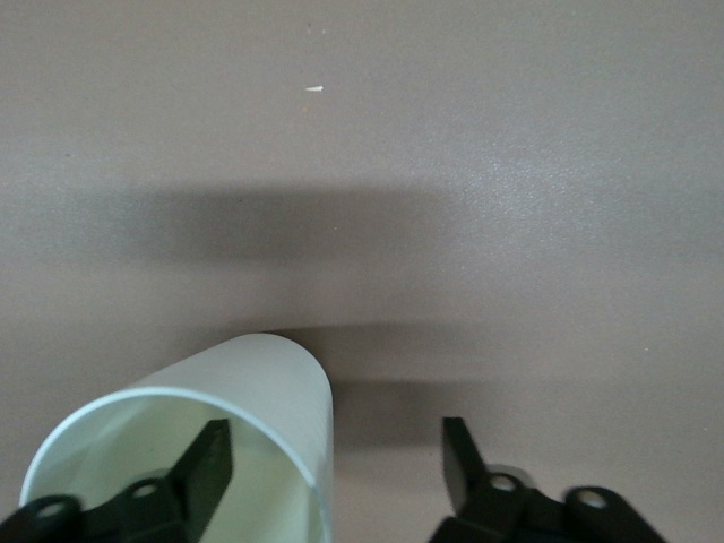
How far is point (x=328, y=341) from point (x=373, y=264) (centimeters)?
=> Estimated: 3.6 centimetres.
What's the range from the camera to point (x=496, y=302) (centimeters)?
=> Approximately 17.0 centimetres.
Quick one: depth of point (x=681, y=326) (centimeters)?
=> Somewhere near 16.7 centimetres.
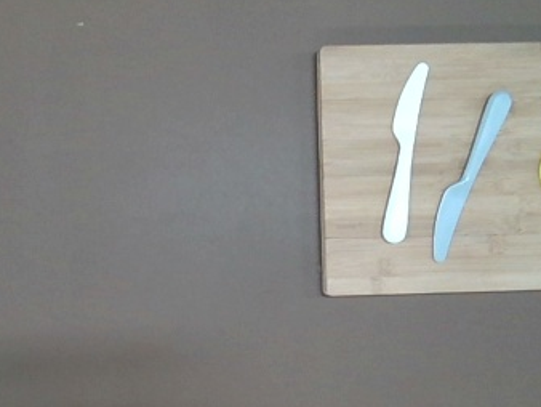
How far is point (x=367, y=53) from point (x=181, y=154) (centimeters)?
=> Estimated: 20.0 centimetres.
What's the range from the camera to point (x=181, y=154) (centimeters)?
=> Approximately 60.0 centimetres.
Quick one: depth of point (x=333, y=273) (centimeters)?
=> Somewhere near 59.9 centimetres.
